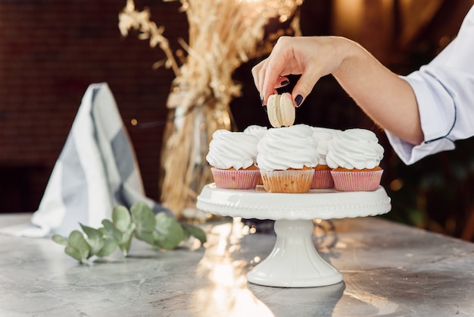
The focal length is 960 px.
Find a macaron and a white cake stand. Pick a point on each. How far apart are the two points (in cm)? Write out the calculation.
Macaron: at (281, 110), depth ≈ 123.6 cm
White cake stand: at (294, 227), depth ≈ 121.7 cm
Offset across the image ≈ 15.0 cm
Depth offset = 123.6 − 121.7 = 1.9 cm
Straight-line distance = √(offset across the image² + depth offset²) = √(15.0² + 1.9²) = 15.1 cm
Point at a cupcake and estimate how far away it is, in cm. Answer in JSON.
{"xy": [288, 158], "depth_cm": 118.0}
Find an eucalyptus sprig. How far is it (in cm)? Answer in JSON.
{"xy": [125, 233], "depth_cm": 136.7}
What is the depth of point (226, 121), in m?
1.785
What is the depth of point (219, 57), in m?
1.776
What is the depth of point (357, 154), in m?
1.230
